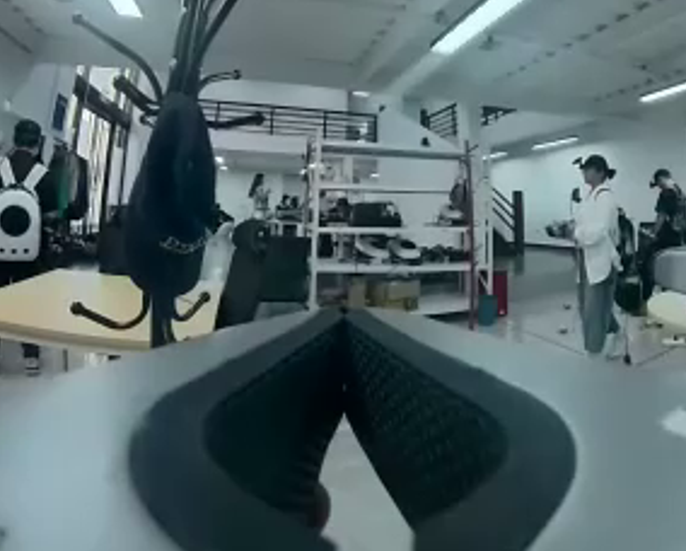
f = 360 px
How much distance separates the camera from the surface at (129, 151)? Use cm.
498.6 centimeters.

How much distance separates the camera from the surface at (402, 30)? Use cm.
255.1 centimeters.

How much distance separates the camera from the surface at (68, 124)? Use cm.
400.5 centimeters.

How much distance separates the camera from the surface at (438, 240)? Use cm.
436.4 centimeters.

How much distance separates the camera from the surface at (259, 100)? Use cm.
490.3 centimeters.

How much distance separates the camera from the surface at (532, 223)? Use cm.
532.9 centimeters.

